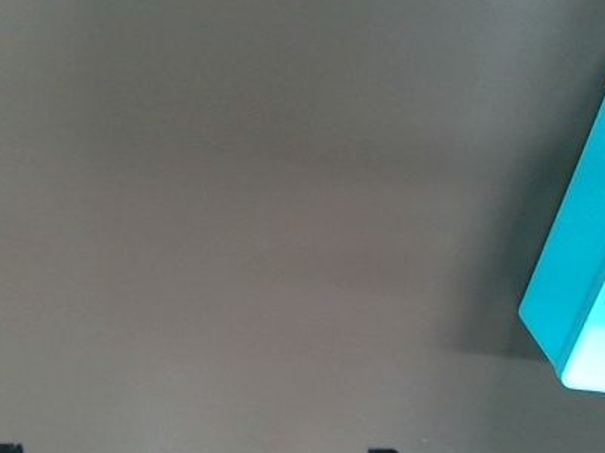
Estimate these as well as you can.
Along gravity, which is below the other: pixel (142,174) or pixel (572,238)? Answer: pixel (142,174)
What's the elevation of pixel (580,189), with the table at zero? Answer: 0.021 metres
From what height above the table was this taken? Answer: 0.482 metres
